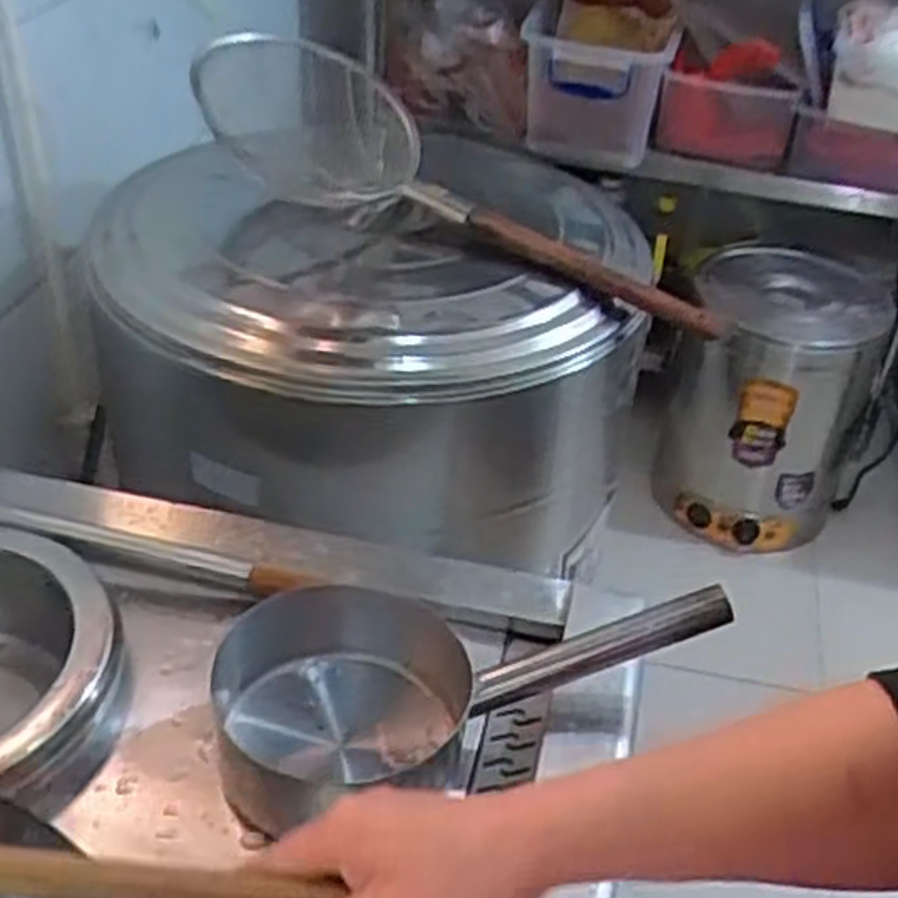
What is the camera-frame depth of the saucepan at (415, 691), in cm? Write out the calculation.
Opposite edges: (218, 750), (725, 591)
Physical span parallel to the image plane ≈ 39.4 cm
Apparent span = √((725 - 218)² + (750 - 591)²) = 531 px
Focal length ≈ 1100 px
Depth = focal length · physical span / apparent span = 1100 · 39.4 / 531 = 81.6 cm
